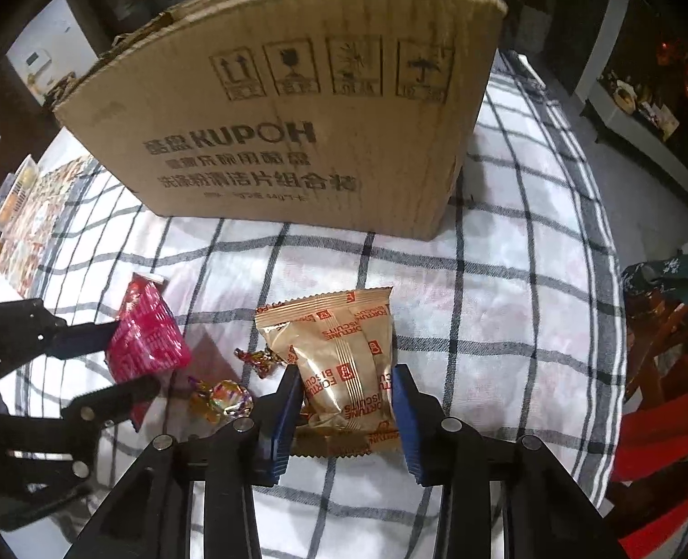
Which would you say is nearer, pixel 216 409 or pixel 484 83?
pixel 484 83

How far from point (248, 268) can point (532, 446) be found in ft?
0.60

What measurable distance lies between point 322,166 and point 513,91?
316mm

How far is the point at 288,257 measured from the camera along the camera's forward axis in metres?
0.18

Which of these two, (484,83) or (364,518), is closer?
(484,83)

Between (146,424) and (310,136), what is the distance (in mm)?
214

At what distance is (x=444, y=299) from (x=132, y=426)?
24.6 centimetres

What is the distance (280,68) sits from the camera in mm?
73

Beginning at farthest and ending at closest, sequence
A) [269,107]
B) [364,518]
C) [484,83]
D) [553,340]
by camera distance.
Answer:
[553,340]
[364,518]
[269,107]
[484,83]

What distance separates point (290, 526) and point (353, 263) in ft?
0.57

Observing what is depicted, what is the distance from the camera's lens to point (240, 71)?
75 mm

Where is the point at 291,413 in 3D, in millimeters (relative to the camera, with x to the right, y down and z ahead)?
(-18, 46, 88)

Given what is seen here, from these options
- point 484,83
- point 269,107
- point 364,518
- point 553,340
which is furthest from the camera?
point 553,340

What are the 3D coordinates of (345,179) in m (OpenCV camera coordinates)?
(0.001, -0.049, 0.131)

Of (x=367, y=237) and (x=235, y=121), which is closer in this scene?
(x=235, y=121)

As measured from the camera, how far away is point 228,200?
17.0 centimetres

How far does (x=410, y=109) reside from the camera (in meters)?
0.08

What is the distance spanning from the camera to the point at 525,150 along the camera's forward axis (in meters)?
0.20

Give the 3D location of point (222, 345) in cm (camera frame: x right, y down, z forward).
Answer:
(-7.8, 4.1, 16.4)

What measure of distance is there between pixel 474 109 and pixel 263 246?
0.15 metres

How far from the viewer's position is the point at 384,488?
0.12 m

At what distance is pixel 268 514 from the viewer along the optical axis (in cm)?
12.2

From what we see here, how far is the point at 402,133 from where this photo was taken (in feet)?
0.31
